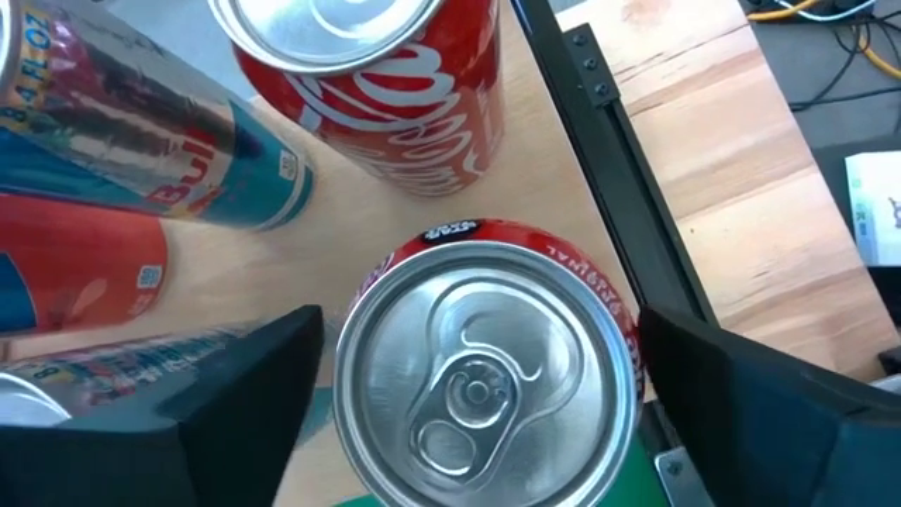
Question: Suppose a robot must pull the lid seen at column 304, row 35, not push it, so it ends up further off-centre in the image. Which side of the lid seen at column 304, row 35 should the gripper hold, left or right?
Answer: Left

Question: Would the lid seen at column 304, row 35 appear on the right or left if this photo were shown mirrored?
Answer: Right

